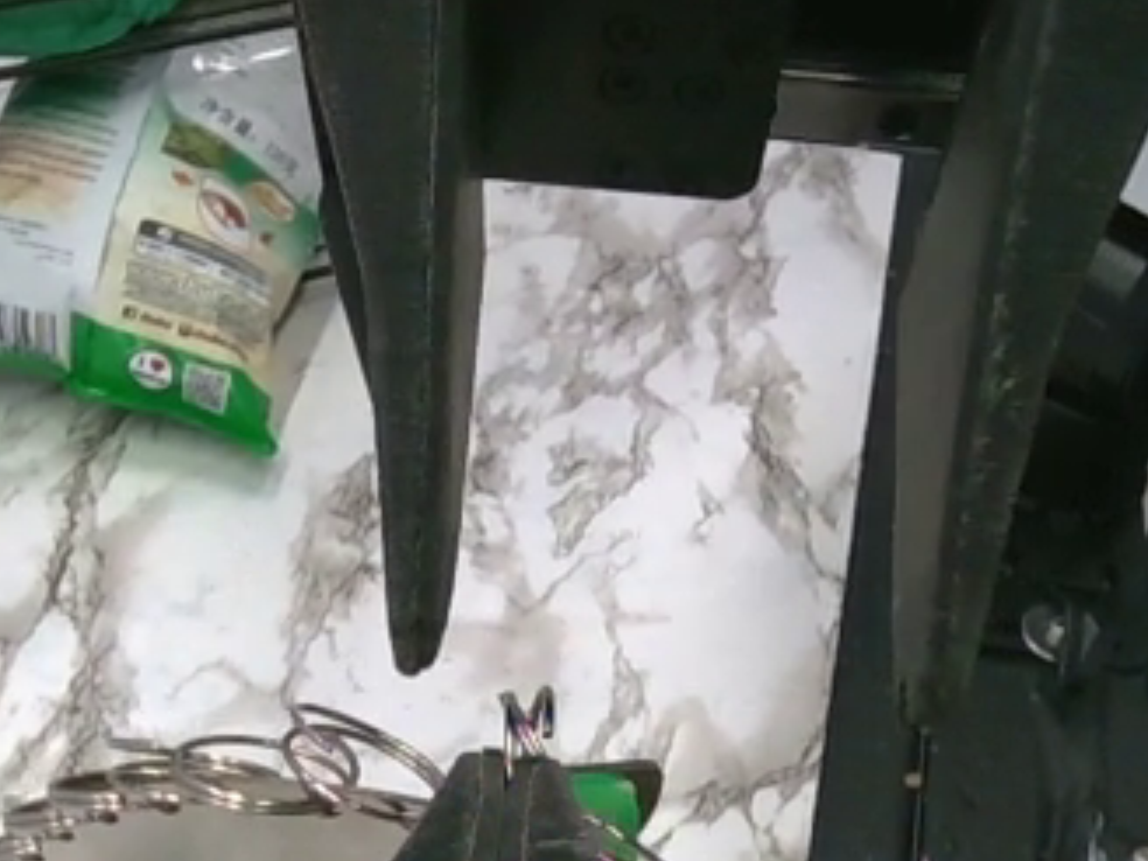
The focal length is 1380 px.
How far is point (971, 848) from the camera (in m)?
0.477
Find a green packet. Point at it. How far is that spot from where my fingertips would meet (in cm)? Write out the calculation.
Where the fingertips would meet: at (510, 788), depth ≈ 14.9 cm
Green packet: at (120, 257), depth ≈ 55.2 cm
Forward = object depth - fingertip depth = 55.2 - 14.9 = 40.3 cm
Right of the fingertips ≈ -17.5 cm
Down from the fingertips ≈ -16.3 cm
Total distance = sqrt(forward^2 + right^2 + down^2) = sqrt(40.3^2 + (-17.5)^2 + (-16.3)^2) = 46.9 cm
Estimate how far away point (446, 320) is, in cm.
14.0
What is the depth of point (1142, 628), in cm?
52.9
